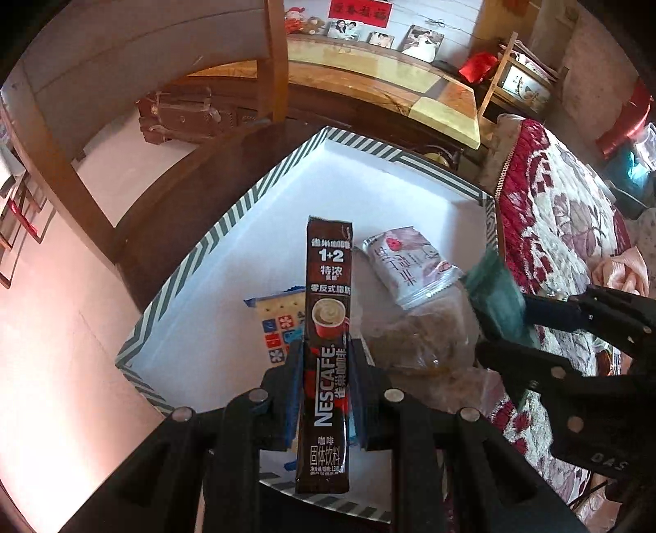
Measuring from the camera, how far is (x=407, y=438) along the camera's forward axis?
0.058 meters

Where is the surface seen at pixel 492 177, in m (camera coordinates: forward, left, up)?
(0.396, -0.342, 0.215)

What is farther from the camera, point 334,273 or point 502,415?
point 502,415

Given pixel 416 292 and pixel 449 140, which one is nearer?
pixel 416 292

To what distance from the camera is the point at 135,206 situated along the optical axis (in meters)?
0.222

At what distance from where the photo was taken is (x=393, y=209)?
0.815 ft

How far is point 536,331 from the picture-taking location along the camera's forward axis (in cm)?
11.4

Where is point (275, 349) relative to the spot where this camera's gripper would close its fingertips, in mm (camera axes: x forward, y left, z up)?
(18, 30, -6)

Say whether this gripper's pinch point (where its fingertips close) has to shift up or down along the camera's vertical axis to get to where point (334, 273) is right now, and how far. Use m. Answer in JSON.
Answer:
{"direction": "up", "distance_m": 0.039}

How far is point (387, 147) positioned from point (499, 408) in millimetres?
304

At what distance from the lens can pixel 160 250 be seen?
204 mm

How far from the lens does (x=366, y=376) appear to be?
0.089 meters

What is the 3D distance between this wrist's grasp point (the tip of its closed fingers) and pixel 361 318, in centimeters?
5.8

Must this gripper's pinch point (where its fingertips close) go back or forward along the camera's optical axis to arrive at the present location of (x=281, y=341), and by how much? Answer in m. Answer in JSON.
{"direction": "forward", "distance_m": 0.021}

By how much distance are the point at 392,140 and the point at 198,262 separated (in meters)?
0.536

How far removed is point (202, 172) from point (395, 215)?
0.230 m

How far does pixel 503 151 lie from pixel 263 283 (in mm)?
577

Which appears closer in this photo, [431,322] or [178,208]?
[431,322]

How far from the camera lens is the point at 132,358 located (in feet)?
0.425

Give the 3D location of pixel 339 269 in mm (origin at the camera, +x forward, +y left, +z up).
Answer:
(128, -8, 7)

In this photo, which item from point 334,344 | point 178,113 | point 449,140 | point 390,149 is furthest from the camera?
point 178,113

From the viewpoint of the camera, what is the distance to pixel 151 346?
0.145 metres

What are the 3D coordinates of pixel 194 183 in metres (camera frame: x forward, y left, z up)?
(0.249, 0.151, 0.115)

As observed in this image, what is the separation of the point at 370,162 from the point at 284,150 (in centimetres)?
11.3

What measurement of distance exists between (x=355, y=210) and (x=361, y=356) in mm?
172

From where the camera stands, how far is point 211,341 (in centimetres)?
16.3

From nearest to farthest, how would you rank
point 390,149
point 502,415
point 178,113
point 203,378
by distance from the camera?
1. point 203,378
2. point 502,415
3. point 390,149
4. point 178,113
